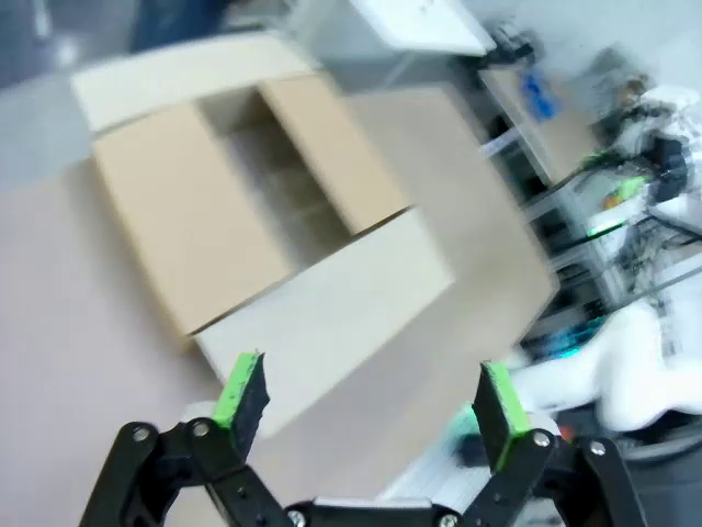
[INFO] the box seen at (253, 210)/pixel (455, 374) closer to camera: box seen at (253, 210)
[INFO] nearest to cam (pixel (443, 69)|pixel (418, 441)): pixel (418, 441)
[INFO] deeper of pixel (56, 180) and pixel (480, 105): pixel (480, 105)
